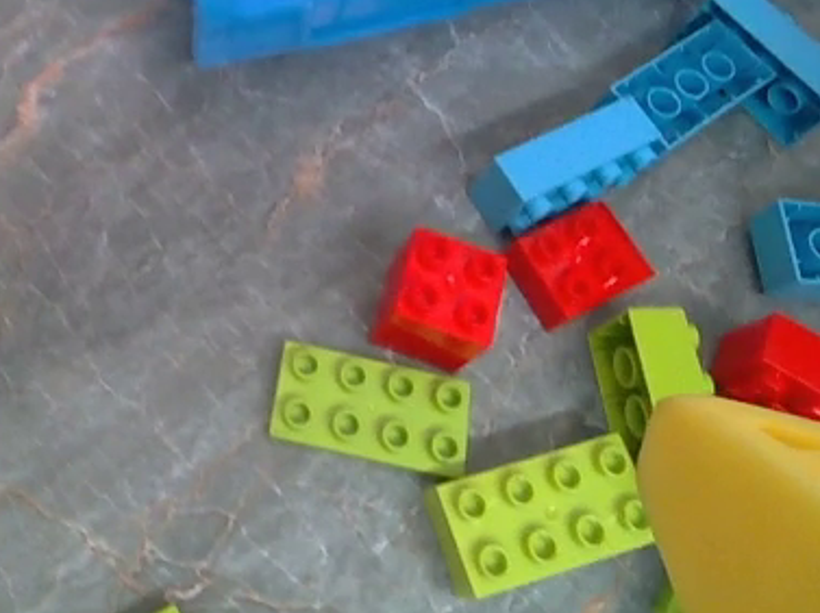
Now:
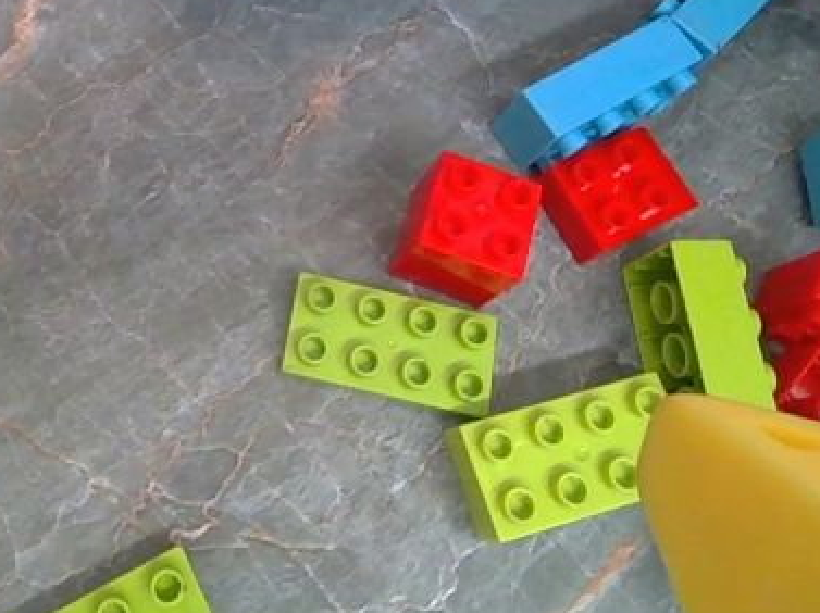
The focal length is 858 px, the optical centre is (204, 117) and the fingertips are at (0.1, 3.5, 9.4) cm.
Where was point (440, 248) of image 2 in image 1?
[415, 318]
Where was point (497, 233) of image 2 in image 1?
[466, 303]
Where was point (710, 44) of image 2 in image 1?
[664, 122]
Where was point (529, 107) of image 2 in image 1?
[499, 172]
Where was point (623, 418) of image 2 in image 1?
[588, 477]
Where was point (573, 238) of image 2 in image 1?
[540, 306]
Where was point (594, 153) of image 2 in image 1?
[557, 226]
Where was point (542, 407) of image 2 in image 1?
[513, 467]
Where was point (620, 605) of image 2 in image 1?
out of view
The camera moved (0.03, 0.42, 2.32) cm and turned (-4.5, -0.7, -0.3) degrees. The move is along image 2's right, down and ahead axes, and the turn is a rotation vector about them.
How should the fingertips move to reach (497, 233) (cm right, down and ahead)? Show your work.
In image 1: (466, 303)
Lens distortion: small
Corrected for the turn = (466, 303) rotated by (4.5, 0.7, 0.3) degrees = (473, 235)
Parallax in x = 473 - 497 = -24 px
Pixels from centre = 473 - 204 = 269 px
Depth = (focal length * move right - pixels from centre * move ahead) / parallax = (858 * 0.03 - 269 * 2.32) / (-24) = (25.74 - 624.08) / (-24) = -598.34 / (-24) = 24.9 cm
Right of the camera = (x - centre x) * depth / focal length = (497 - 204) * 24.9 / 858 = 8.5 cm
Down from the camera = (y - centre y) * depth / focal length = (233 - 117) * 24.9 / 858 = 3.4 cm
From the fingertips = (right, down, depth) - fingertips = (8.5, 3.4, 24.9) - (0.1, 3.5, 9.4) = (8.4, -0.1, 15.5) cm
Between the fingers? no
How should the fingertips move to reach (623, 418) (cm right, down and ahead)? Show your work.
In image 1: (588, 477)
Lens distortion: small
Corrected for the turn = (588, 477) rotated by (4.5, 0.7, 0.3) degrees = (588, 404)
Parallax in x = 588 - 623 = -35 px
Pixels from centre = 588 - 204 = 384 px
Depth = (focal length * move right - pixels from centre * move ahead) / parallax = (858 * 0.03 - 384 * 2.32) / (-35) = (25.74 - 890.88) / (-35) = -865.14 / (-35) = 24.7 cm
Right of the camera: about 12.2 cm
Down from the camera: about 8.8 cm
From the fingertips = (right, down, depth) - fingertips = (12.2, 8.8, 24.7) - (0.1, 3.5, 9.4) = (12.1, 5.3, 15.3) cm
Between the fingers? no
